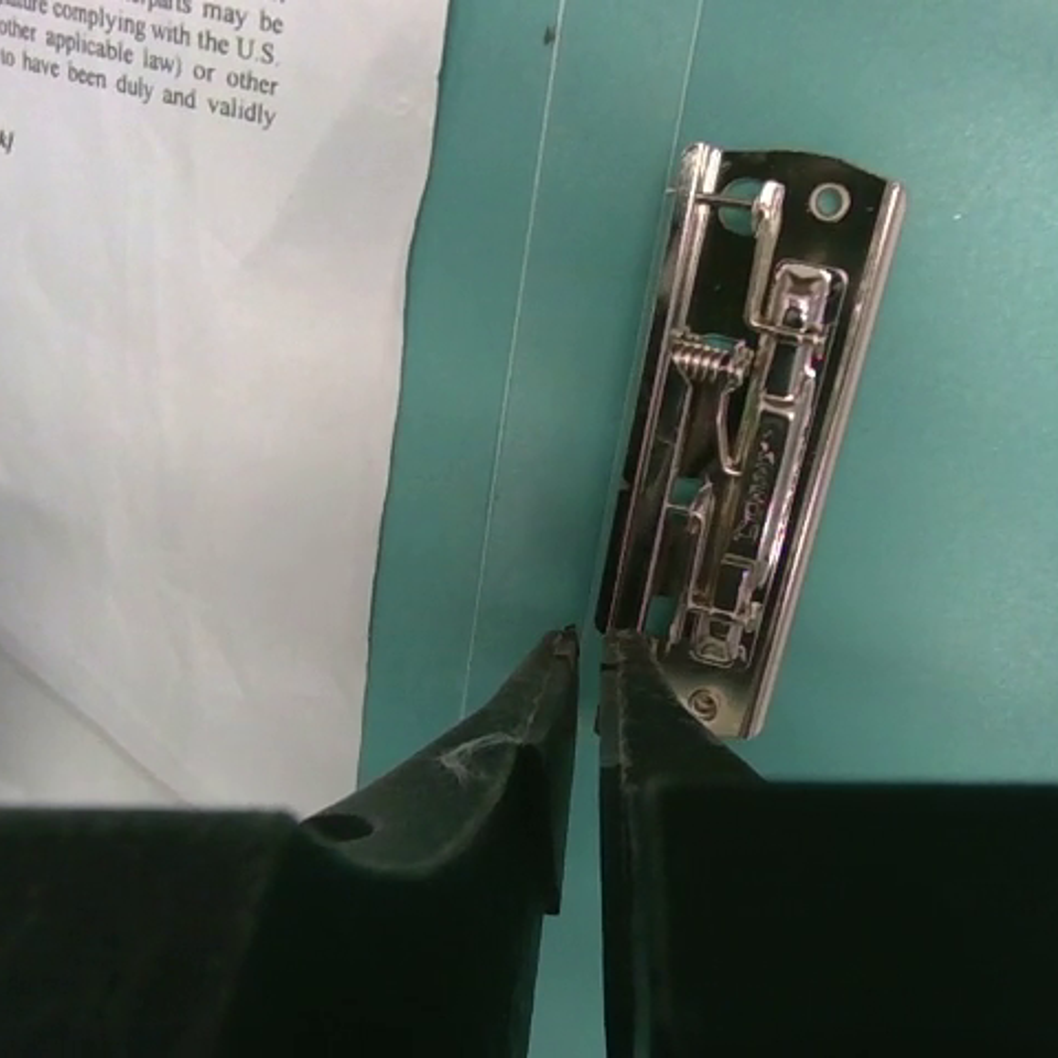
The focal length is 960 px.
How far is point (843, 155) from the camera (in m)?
0.140
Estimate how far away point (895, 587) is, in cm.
16.2
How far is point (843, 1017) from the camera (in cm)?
2.9
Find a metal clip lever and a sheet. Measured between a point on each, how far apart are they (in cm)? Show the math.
Metal clip lever: pixel (785, 219), depth ≈ 14.3 cm
Sheet: pixel (58, 208), depth ≈ 15.8 cm
Gap in the image plane ≈ 11.9 cm
Depth gap = 15.8 - 14.3 = 1.5 cm
Straight-line distance = √(gap in the image plane² + depth gap²) = √(11.9² + 1.5²) = 12.0 cm
